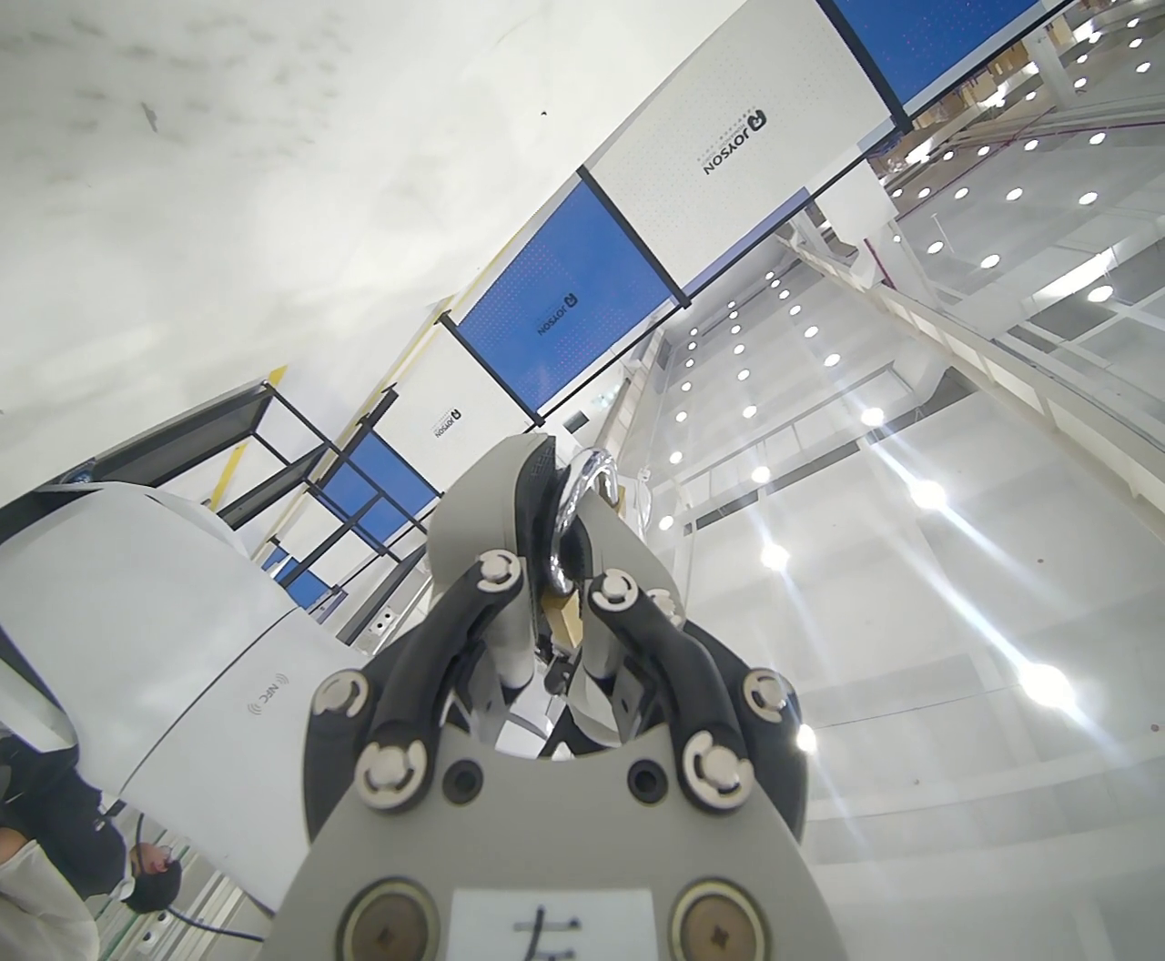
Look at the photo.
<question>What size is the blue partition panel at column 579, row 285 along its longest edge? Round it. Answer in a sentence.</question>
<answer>The length of the blue partition panel at column 579, row 285 is about 1.51 m.</answer>
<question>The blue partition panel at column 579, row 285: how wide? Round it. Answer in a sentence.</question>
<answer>The breadth of the blue partition panel at column 579, row 285 is about 0.96 m.</answer>
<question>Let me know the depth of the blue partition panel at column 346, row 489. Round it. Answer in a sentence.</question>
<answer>The distance between the lens and the blue partition panel at column 346, row 489 is 4.23 m.</answer>
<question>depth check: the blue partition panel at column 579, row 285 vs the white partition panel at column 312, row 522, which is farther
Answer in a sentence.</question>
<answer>Comparing the white partition panel at column 312, row 522 and the blue partition panel at column 579, row 285, the more distant object is the white partition panel.</answer>
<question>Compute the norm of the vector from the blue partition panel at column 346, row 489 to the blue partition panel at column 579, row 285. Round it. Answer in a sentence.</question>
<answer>The segment joining the blue partition panel at column 346, row 489 and the blue partition panel at column 579, row 285 has a length of 2.91 m.</answer>
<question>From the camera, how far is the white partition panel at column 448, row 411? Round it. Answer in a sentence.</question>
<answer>The white partition panel at column 448, row 411 is at a depth of 4.31 m.</answer>
